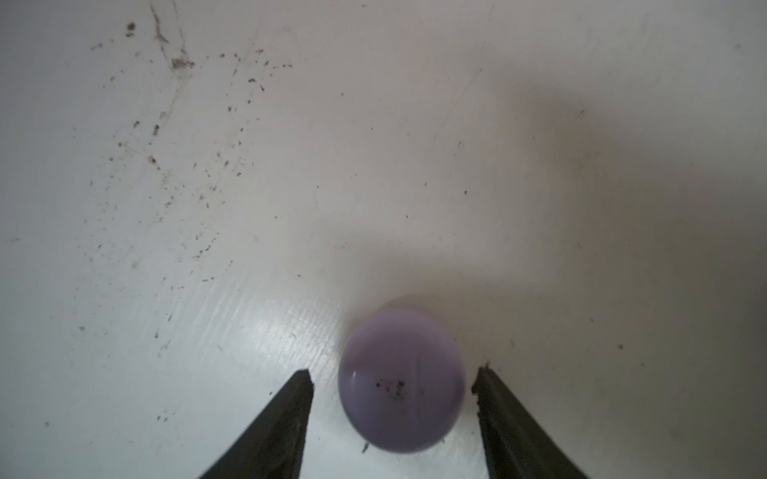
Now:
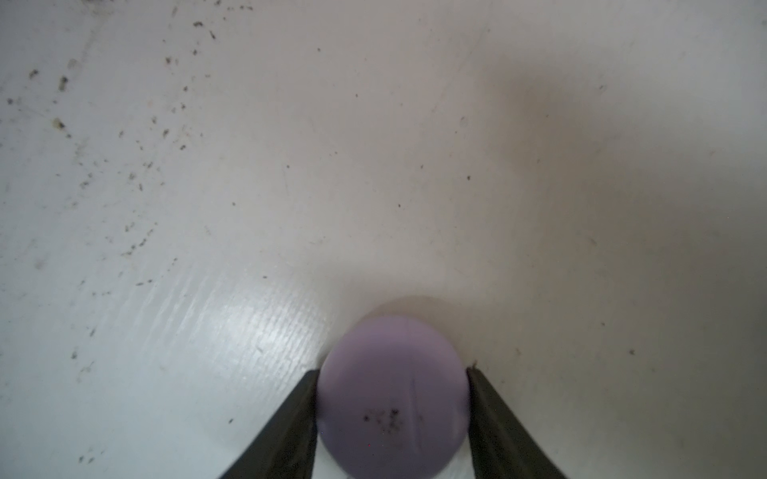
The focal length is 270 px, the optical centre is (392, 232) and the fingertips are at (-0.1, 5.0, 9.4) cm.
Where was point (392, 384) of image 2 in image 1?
[400, 360]
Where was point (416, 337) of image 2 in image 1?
[419, 324]
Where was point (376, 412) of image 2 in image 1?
[386, 381]
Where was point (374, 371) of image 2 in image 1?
[384, 349]
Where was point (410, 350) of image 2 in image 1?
[413, 333]
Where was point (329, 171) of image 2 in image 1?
[350, 189]
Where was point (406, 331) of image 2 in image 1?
[410, 318]
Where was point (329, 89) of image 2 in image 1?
[351, 123]
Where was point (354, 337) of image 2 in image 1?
[370, 324]
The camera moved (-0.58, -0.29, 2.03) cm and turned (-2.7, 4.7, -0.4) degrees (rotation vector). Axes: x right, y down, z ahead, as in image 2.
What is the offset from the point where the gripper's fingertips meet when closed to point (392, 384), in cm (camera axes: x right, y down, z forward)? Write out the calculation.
In image 1: (400, 360)
Lens distortion: small
With the camera's turn undone = (400, 360) rotated by (2.7, -4.7, 0.4) degrees = (377, 345)
Disparity in y = 345 − 384 = -39 px
Pixels from centre = 345 − 232 = 113 px
Depth = (focal length × move down − pixels from centre × move ahead) / disparity = (270 × (-0.29) − 113 × 2.03) / (-39) = (-78.3 − 229.39) / (-39) = -307.69 / (-39) = 7.9 cm
Right of the camera ≈ 0.0 cm
Down from the camera ≈ 4.2 cm
Offset = (right, down, depth) − fingertips = (0.0, 4.2, 7.9) − (-0.1, 5.0, 9.4) = (0.1, -0.8, -1.5) cm
Between the fingers? maybe
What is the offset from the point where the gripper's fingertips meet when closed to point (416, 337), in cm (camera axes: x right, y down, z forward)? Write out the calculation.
In image 1: (419, 324)
Lens distortion: small
With the camera's turn undone = (419, 324) rotated by (2.7, -4.7, 0.4) degrees = (396, 310)
Disparity in y = 310 − 337 = -27 px
Pixels from centre = 310 − 232 = 78 px
Depth = (focal length × move down − pixels from centre × move ahead) / disparity = (270 × (-0.29) − 78 × 2.03) / (-27) = (-78.3 − 158.34) / (-27) = -236.64 / (-27) = 8.8 cm
Right of the camera ≈ 0.7 cm
Down from the camera ≈ 3.2 cm
Offset = (right, down, depth) − fingertips = (0.7, 3.2, 8.8) − (-0.1, 5.0, 9.4) = (0.8, -1.8, -0.6) cm
Between the fingers? no
